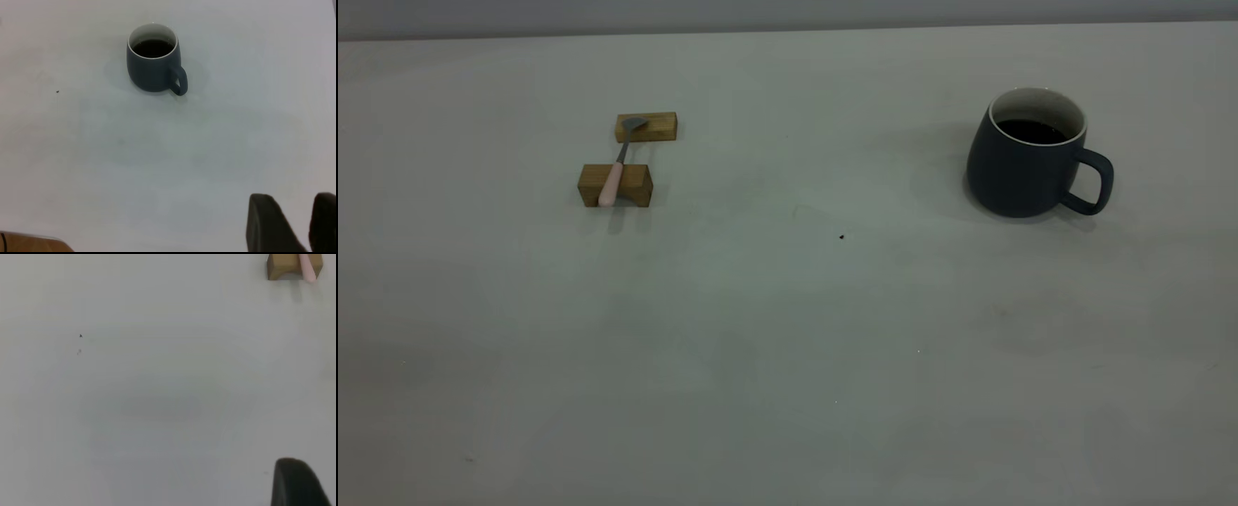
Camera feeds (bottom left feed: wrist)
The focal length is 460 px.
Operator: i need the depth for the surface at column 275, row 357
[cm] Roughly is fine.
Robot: Around 53 centimetres.
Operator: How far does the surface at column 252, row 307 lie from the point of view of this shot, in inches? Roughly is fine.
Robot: The camera is 22 inches from the surface at column 252, row 307.
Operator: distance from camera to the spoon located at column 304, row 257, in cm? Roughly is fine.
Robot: Around 55 centimetres.
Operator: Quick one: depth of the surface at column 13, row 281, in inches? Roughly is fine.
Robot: 23 inches from the camera.
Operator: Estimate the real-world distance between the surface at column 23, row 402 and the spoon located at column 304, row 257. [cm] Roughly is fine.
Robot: Straight line: 37 centimetres.
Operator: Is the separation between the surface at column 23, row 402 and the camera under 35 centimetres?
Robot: no
